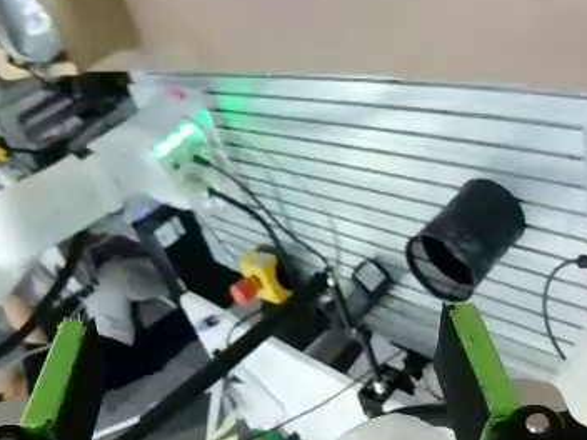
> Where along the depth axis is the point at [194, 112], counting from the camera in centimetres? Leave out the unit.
92.5
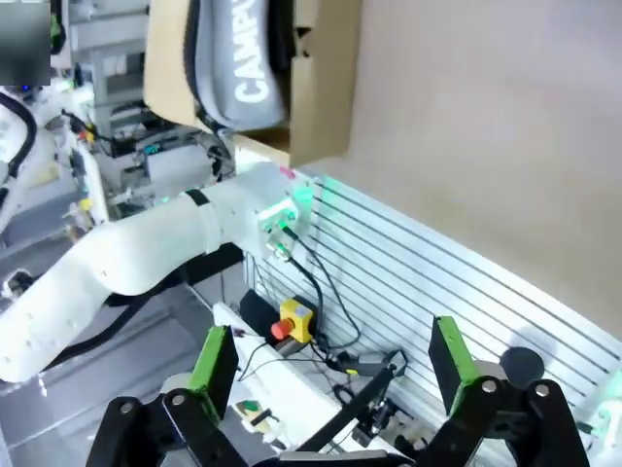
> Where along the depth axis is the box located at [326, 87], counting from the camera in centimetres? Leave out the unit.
30.8
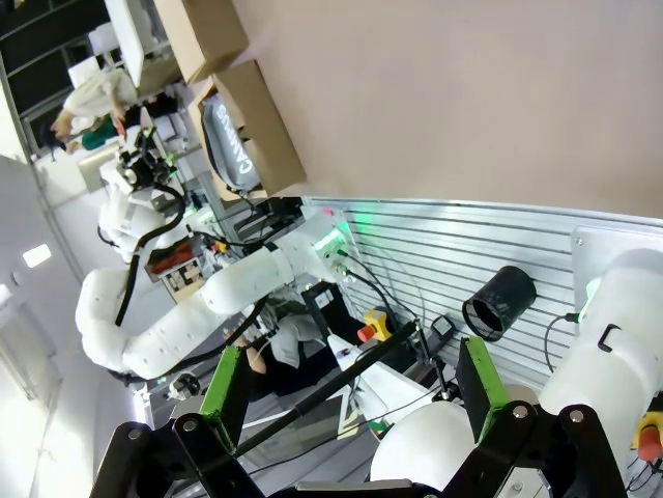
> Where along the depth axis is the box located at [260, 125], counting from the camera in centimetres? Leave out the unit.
62.6
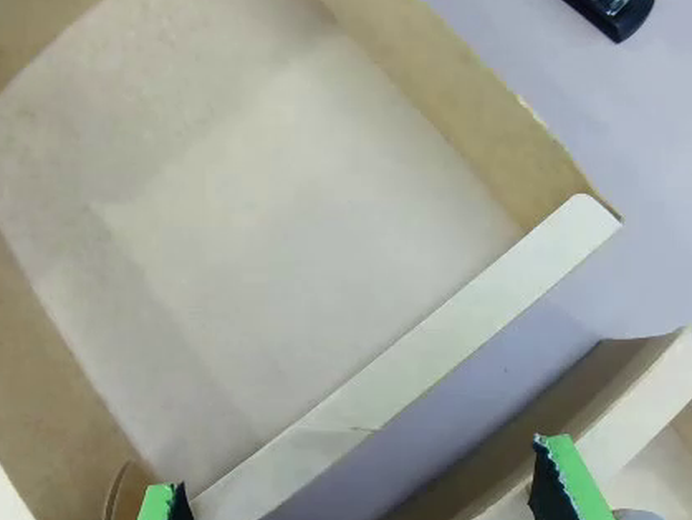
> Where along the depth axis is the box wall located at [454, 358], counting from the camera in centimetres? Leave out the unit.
14.6
